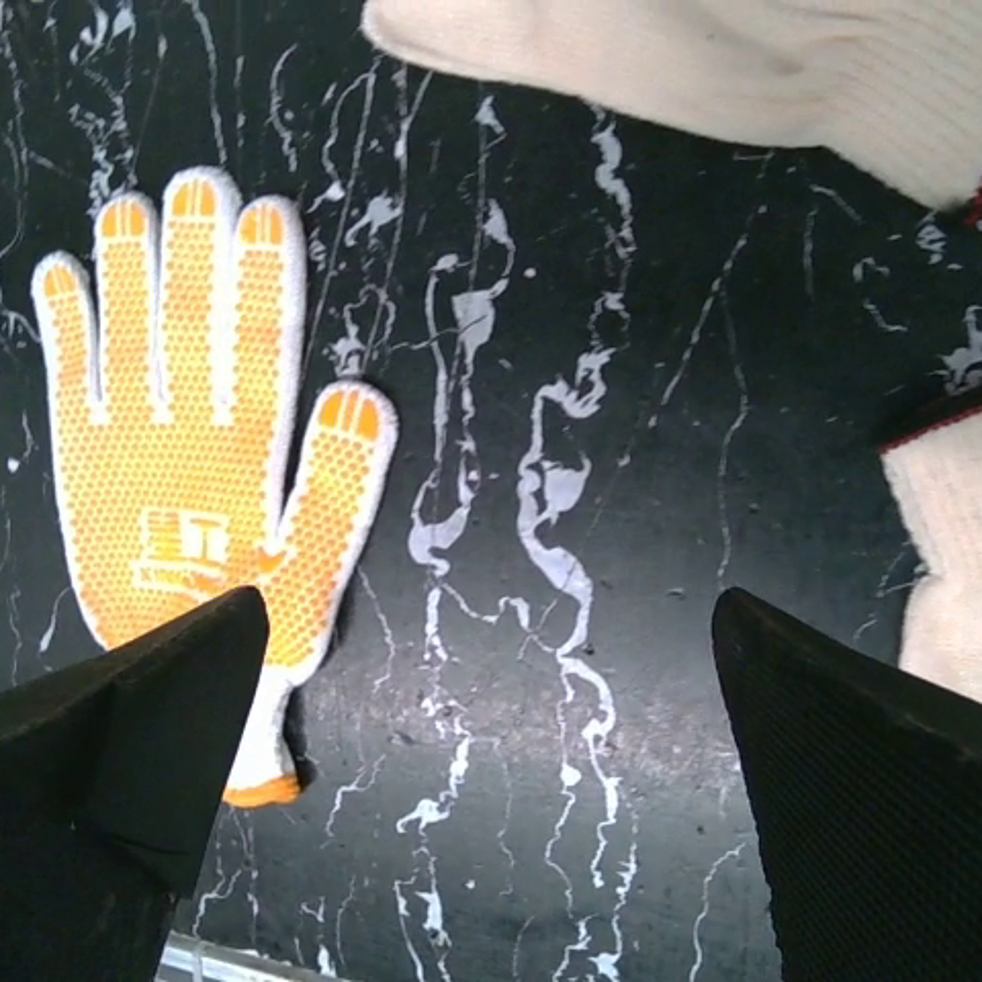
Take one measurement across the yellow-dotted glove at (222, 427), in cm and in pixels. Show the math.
Real span: about 23.0 cm
Edges: (193, 171), (265, 803)
Span in pixels = sqrt((265 - 193)^2 + (803 - 171)^2) = 636 px
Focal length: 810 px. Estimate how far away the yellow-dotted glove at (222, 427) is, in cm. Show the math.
Depth = focal length * real span / span in pixels = 810 * 23.0 / 636 = 29.3 cm
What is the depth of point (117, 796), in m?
0.090
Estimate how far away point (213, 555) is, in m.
0.293
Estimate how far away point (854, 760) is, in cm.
9.0
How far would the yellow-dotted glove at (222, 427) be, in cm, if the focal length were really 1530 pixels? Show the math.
Depth = focal length * real span / span in pixels = 1530 * 23.0 / 636 = 55.3 cm
